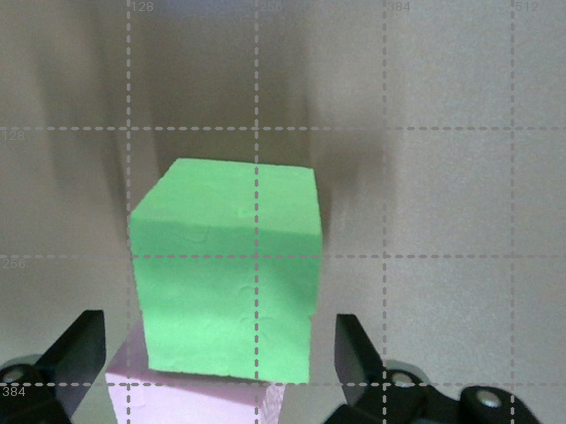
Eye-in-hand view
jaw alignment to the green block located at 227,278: Right 0.5 cm, then up 3.7 cm.
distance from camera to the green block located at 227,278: 12.2 cm.
